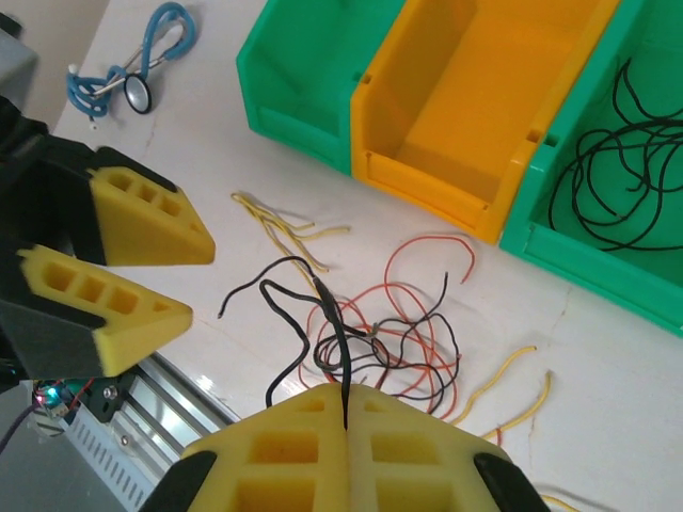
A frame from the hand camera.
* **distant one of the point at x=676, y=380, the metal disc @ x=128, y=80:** metal disc @ x=128, y=80
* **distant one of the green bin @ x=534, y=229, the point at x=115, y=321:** green bin @ x=534, y=229
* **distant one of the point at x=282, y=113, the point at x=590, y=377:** point at x=282, y=113
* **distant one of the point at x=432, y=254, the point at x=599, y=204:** point at x=432, y=254
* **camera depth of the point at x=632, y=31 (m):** 0.223
